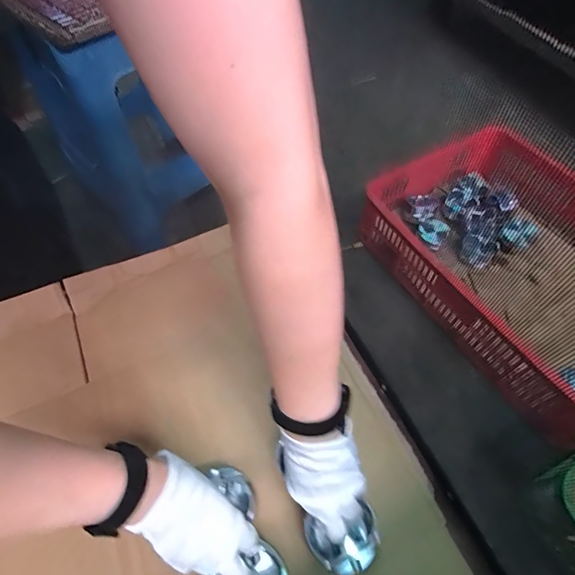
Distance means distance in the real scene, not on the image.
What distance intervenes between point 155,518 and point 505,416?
0.62m

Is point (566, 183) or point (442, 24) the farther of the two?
point (442, 24)

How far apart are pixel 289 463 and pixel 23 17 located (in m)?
0.78

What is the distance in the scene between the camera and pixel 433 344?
2.571ft

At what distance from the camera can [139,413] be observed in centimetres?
52.0

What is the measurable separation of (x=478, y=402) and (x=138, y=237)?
76.6 centimetres

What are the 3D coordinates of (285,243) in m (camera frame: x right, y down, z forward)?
(-0.001, -0.023, 0.198)

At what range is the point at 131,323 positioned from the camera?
1.929ft

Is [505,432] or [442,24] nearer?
[505,432]

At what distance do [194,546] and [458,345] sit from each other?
0.62 meters

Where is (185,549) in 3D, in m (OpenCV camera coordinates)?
(-0.091, 0.234, 0.341)

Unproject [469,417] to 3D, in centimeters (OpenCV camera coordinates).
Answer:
(32.6, 23.4, 70.0)

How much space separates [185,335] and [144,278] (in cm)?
12.6

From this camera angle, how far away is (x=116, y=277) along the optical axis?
24.20 inches

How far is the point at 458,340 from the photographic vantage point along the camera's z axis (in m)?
0.78

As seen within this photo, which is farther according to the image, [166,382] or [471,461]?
[471,461]

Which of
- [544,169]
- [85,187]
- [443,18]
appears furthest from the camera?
[443,18]

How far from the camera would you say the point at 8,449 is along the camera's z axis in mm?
232

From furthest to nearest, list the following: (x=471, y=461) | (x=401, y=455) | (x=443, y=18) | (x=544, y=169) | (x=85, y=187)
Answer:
(x=443, y=18)
(x=544, y=169)
(x=85, y=187)
(x=471, y=461)
(x=401, y=455)

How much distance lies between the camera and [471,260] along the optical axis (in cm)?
87.7

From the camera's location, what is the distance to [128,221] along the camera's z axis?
33.17 inches

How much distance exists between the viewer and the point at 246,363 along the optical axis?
53.8 centimetres

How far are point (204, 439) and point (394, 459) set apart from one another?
0.802ft
